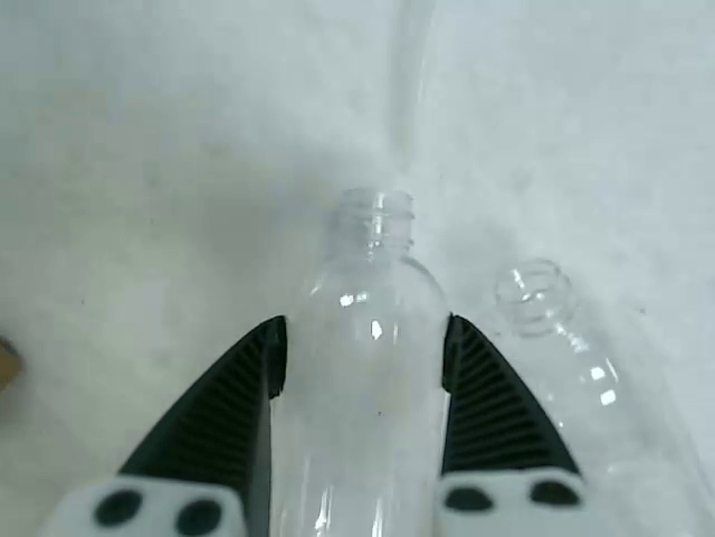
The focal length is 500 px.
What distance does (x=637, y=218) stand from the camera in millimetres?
138

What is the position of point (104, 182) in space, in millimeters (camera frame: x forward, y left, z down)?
(143, 74, -24)

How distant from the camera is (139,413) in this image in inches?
7.54

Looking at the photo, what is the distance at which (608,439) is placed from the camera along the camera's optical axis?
0.18 meters

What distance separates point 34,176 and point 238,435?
104mm

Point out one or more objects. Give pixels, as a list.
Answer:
- uncapped clear bottle (368,380)

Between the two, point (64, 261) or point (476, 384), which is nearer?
point (476, 384)

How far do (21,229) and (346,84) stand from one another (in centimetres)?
10.8

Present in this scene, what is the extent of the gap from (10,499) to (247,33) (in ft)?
0.80

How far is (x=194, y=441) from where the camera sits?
89 mm

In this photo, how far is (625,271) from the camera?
14.6cm

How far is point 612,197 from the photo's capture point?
0.443 feet

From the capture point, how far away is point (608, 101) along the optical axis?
12.3 centimetres

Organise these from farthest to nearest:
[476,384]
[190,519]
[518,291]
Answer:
[518,291]
[476,384]
[190,519]

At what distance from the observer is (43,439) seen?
0.20 meters

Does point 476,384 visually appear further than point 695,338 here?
No

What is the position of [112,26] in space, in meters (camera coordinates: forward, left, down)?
(0.123, 0.062, -0.059)

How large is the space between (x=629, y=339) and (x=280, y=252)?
112 millimetres
